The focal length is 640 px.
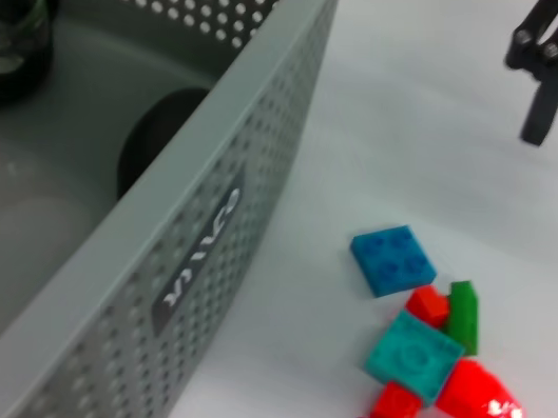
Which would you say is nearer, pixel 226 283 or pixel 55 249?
pixel 226 283

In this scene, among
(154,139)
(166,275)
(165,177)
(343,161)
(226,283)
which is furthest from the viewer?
(343,161)

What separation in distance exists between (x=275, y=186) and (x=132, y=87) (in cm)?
13.1

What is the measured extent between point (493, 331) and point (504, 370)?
19 millimetres

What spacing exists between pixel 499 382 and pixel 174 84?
23.0 centimetres

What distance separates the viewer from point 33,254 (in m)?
0.286

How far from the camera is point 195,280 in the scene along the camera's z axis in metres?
0.191

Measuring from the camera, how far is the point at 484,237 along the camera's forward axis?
13.25 inches

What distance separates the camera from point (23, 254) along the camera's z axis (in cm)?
28.5

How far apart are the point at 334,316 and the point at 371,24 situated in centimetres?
23.4

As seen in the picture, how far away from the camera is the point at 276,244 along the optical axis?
0.312 meters

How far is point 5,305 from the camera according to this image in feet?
0.880

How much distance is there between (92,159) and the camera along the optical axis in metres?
0.325

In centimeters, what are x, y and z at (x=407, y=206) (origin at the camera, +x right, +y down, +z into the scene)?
(6.8, -0.1, 34.2)

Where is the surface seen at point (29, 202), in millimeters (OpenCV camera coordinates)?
(-118, -3, 303)

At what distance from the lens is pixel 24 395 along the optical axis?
0.097 meters

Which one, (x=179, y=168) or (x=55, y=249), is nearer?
(x=179, y=168)

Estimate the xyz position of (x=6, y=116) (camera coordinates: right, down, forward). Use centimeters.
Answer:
(-14.1, -4.8, 33.5)

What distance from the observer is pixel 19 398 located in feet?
0.316

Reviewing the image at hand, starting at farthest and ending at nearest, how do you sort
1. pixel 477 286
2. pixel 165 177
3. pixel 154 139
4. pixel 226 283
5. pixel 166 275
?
1. pixel 477 286
2. pixel 154 139
3. pixel 226 283
4. pixel 166 275
5. pixel 165 177

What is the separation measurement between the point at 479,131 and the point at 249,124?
24.5 centimetres

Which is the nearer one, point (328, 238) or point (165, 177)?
point (165, 177)

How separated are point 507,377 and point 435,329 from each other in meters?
0.037
